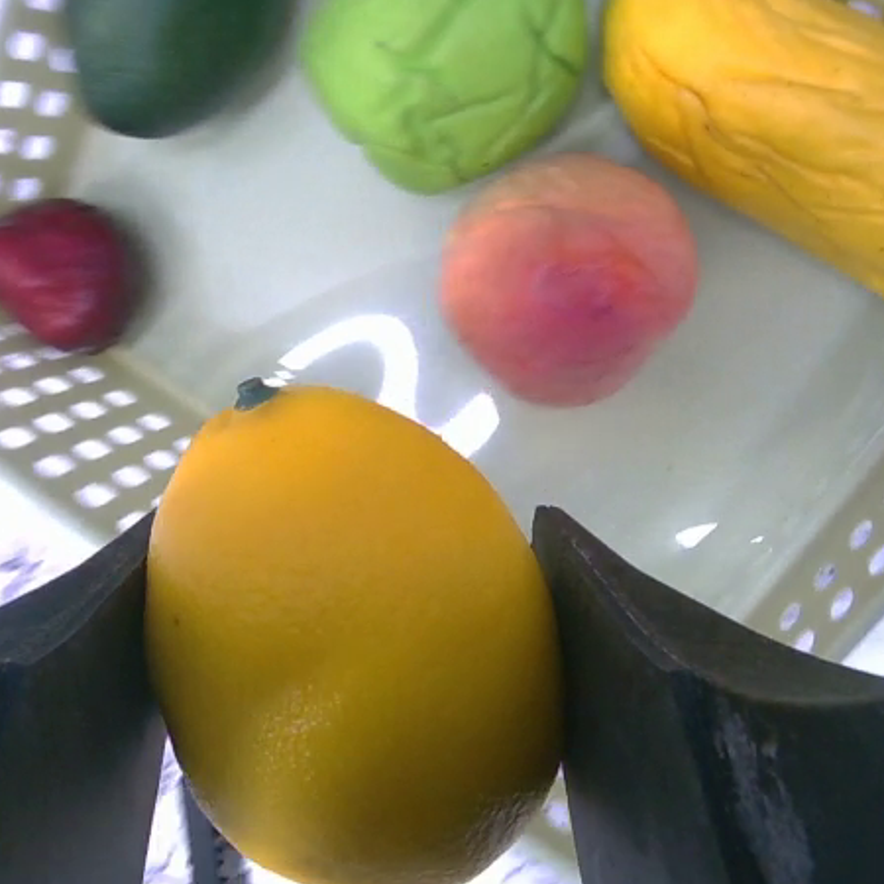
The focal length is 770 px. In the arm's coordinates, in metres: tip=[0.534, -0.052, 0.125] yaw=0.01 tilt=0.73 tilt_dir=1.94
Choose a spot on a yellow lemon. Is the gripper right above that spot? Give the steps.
Yellow lemon: at (352, 635)
Spot straight below the gripper: (368, 524)
Offset right in the image ≈ 0.017 m (as if seen from straight overhead; perspective puts the point's pixel left of the landing spot)
Offset up in the image ≈ 0.005 m (as if seen from straight overhead; perspective puts the point's pixel below the landing spot)
Image right, in the arm's axes = (cos(yaw), sin(yaw)) = (cos(0.01), sin(0.01)) = (1.000, 0.010)
Image up, in the arm's axes = (-sin(yaw), cos(yaw)) = (-0.010, 1.000)
Move = offset right * image right + offset up * image up = 0.017 * (1.000, 0.010) + 0.005 * (-0.010, 1.000) = (0.017, 0.005) m
New position = tip + move = (0.534, -0.052) + (0.017, 0.005) = (0.551, -0.047) m
Length of the move = sqrt(0.017^2 + 0.005^2) = 0.018 m
Lined up (within 0.02 m)? 0.018 < 0.02, so yes
